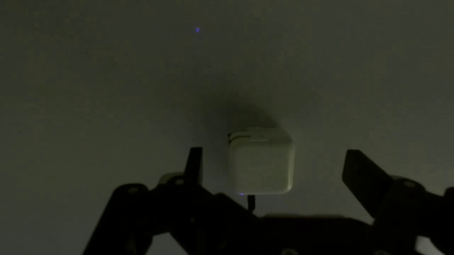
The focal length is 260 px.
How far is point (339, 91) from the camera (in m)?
0.19
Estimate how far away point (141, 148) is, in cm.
20.6
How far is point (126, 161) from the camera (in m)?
0.21
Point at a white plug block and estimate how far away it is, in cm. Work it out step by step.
Pixel: (260, 147)
Opposite edges: (260, 128), (262, 194)
Size in pixels = sqrt((262 - 260)**2 + (194 - 128)**2) = 66 px
True size ~ 4.8 cm
Depth = focal length * true size / size in pixels = 260 * 4.8 / 66 = 18.9 cm
